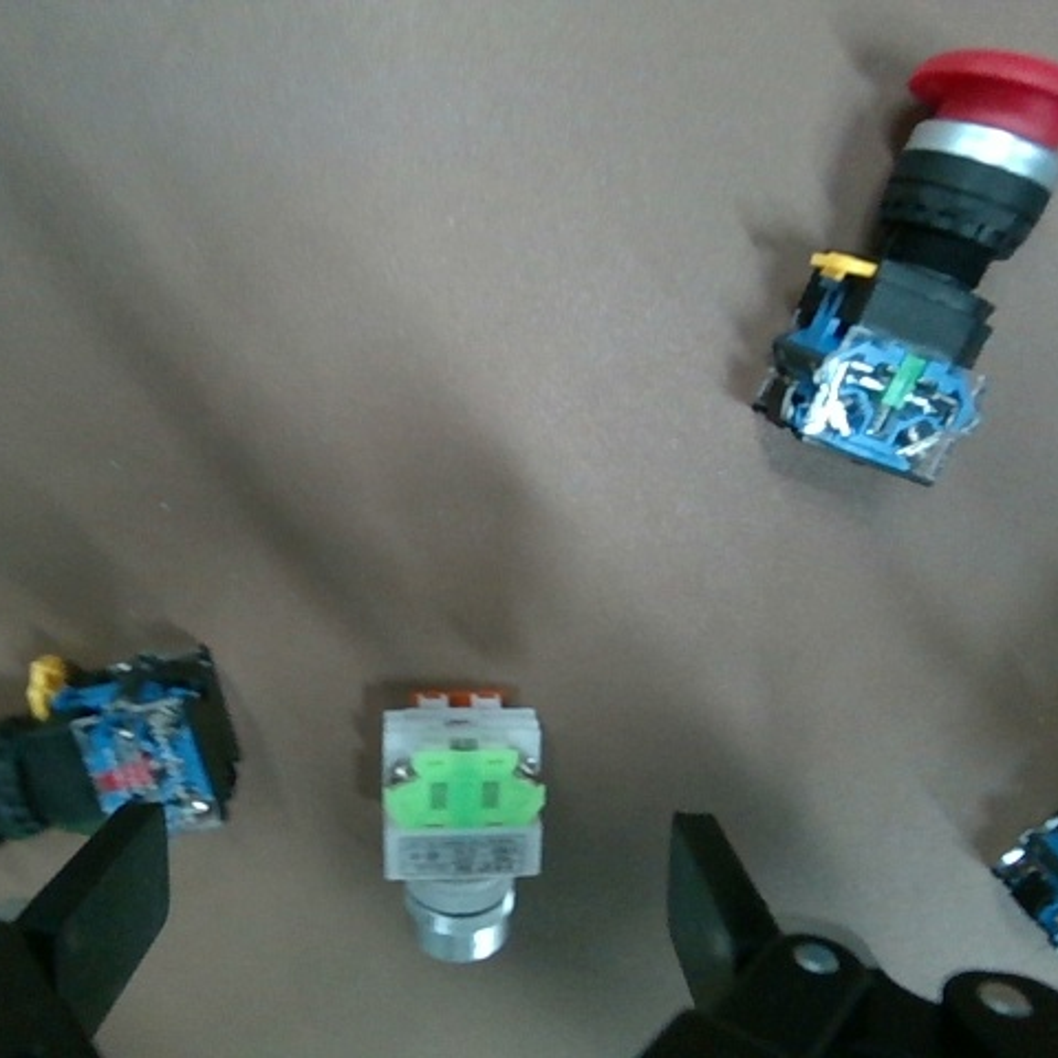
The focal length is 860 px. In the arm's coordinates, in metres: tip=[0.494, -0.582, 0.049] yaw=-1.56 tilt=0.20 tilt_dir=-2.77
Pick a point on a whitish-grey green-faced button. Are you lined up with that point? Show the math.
Whitish-grey green-faced button: at (463, 814)
Going straight down, the gripper lands at: (418, 784)
Error right in the image ~ 0.010 m
Error up in the image ~ -0.008 m
Image right, in the arm's axes = (cos(yaw), sin(yaw)) = (cos(-1.56), sin(-1.56)) = (0.011, -1.000)
Image up, in the arm's axes = (-sin(yaw), cos(yaw)) = (1.000, 0.011)
Move = error right * image right + error up * image up = 0.010 * (0.011, -1.000) + (-0.008) * (1.000, 0.011) = (-0.008, -0.010) m
New position = tip + move = (0.494, -0.582) + (-0.008, -0.010) = (0.486, -0.592) m
Length of the move = sqrt((-0.008)**2 + (-0.010)**2) = 0.013 m
Lined up (within 0.02 m)? 0.013 < 0.02, so yes
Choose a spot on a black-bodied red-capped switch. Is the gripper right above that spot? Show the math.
Black-bodied red-capped switch: at (920, 276)
Going straight down, the gripper lands at: (418, 784)
Error right in the image ~ 0.100 m
Error up in the image ~ 0.107 m
Image right, in the arm's axes = (cos(yaw), sin(yaw)) = (cos(-1.56), sin(-1.56)) = (0.011, -1.000)
Image up, in the arm's axes = (-sin(yaw), cos(yaw)) = (1.000, 0.011)
Move = error right * image right + error up * image up = 0.100 * (0.011, -1.000) + 0.107 * (1.000, 0.011) = (0.108, -0.099) m
New position = tip + move = (0.494, -0.582) + (0.108, -0.099) = (0.602, -0.681) m
Length of the move = sqrt(0.108**2 + (-0.099)**2) = 0.147 m
Lined up (within 0.02 m)? 0.147 >= 0.02, so no
